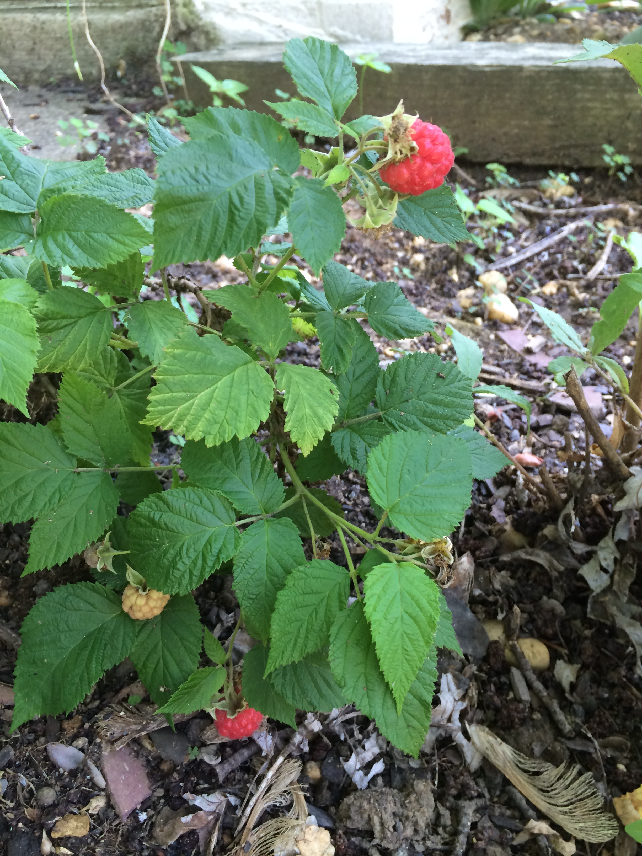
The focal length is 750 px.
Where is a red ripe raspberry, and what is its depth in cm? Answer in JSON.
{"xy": [421, 162], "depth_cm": 20.9}
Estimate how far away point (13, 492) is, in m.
0.252
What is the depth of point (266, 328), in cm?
24.4
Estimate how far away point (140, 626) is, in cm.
27.0
